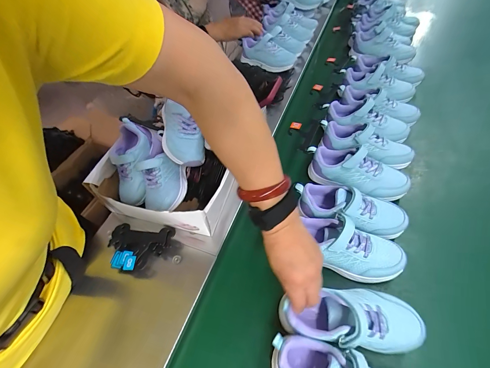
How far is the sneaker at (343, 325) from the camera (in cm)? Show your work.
Edges: (278, 306), (425, 328)
Real size parallel to the image plane ≈ 20.3 cm
Apparent size = sqrt((425 - 278)^2 + (328 - 306)^2) = 149 px
Focal length ≈ 250 px
Distance from the camera = focal length * real size / apparent size = 250 * 20.3 / 149 = 34.1 cm
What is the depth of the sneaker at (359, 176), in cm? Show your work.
Edges: (312, 159), (410, 183)
Real size parallel to the image plane ≈ 20.6 cm
Apparent size = sqrt((410 - 312)^2 + (183 - 159)^2) = 101 px
Distance from the camera = focal length * real size / apparent size = 250 * 20.6 / 101 = 51.0 cm
